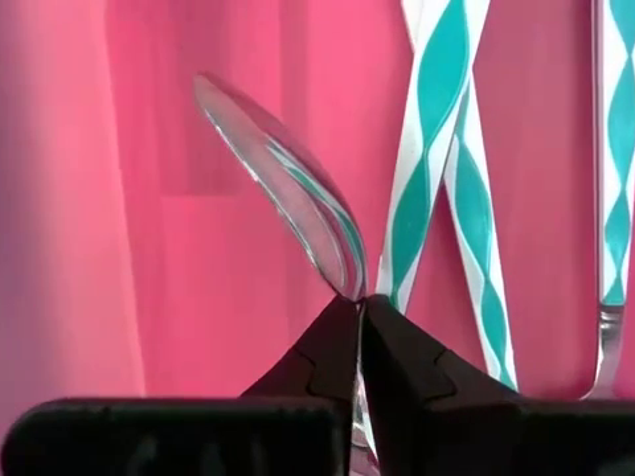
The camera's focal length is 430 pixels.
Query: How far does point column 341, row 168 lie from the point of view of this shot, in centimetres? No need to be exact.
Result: 13
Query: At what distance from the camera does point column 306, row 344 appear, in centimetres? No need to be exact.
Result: 8
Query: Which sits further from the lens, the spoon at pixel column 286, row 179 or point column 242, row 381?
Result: point column 242, row 381
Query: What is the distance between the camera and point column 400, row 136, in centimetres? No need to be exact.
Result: 12
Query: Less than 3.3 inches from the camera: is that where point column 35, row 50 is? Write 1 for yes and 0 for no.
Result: 0
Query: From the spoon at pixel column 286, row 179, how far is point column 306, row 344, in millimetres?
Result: 39
